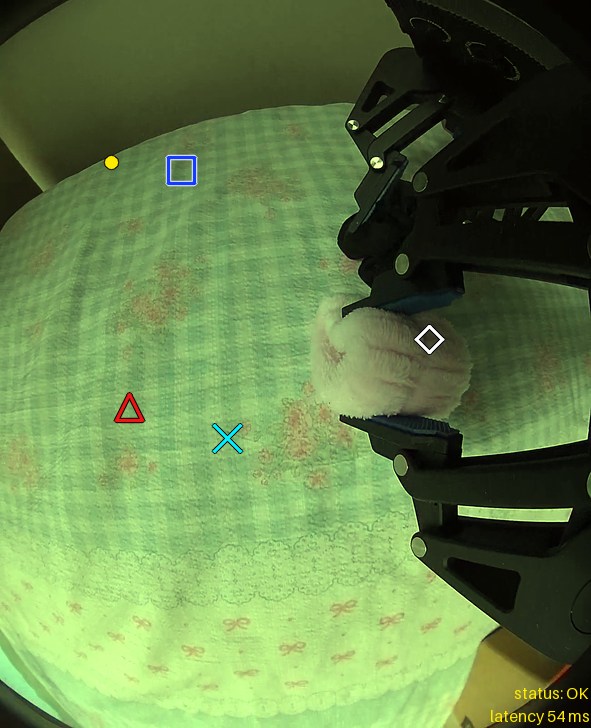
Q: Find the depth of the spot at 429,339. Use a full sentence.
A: From the viewpoint of this photo, the spot at 429,339 is 9.3 centimetres away.
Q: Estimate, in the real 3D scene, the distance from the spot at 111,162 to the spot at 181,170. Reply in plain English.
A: Straight-line distance, the spot at 111,162 to the spot at 181,170: 10.8 centimetres.
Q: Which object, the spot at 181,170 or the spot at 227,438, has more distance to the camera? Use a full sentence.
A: Measured from the camera, the farther of the spot at 181,170 and the spot at 227,438 is the spot at 181,170.
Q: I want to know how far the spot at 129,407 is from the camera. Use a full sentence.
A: The distance from the camera to the spot at 129,407 is 13.4 centimetres.
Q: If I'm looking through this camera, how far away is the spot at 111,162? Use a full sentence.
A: From the lens, the spot at 111,162 is about 19.8 centimetres away.
